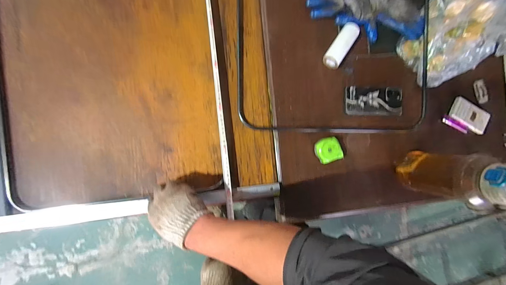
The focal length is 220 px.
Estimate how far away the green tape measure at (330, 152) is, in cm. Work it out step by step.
Edge pixels: (315, 154), (341, 145)
Real size parallel to the image plane ≈ 6.8 cm
Size in the image = √((341 − 315)² + (154 − 145)²) = 28 px
Depth = focal length × real size / size in the image = 220 × 6.8 / 28 = 53.4 cm
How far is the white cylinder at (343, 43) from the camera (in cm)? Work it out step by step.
Edge pixels: (356, 23), (327, 67)
Real size parallel to the image plane ≈ 12.8 cm
Size in the image = √((356 − 327)² + (67 − 23)²) = 53 px
Depth = focal length × real size / size in the image = 220 × 12.8 / 53 = 53.1 cm
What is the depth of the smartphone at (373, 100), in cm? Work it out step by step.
Edge pixels: (344, 100), (402, 100)
Real size parallel to the image plane ≈ 14.9 cm
Size in the image = 402 − 344 = 58 px
Depth = focal length × real size / size in the image = 220 × 14.9 / 58 = 56.5 cm
